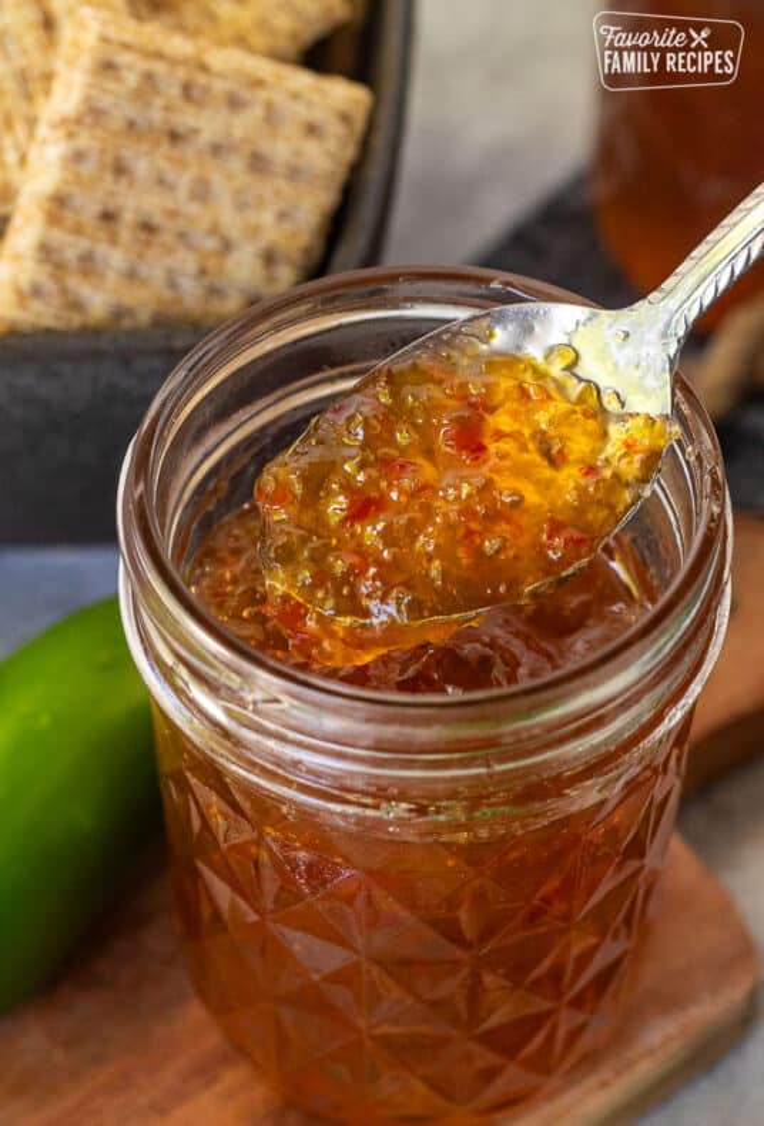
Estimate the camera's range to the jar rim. 26.9 cm
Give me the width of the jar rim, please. 6.6 cm
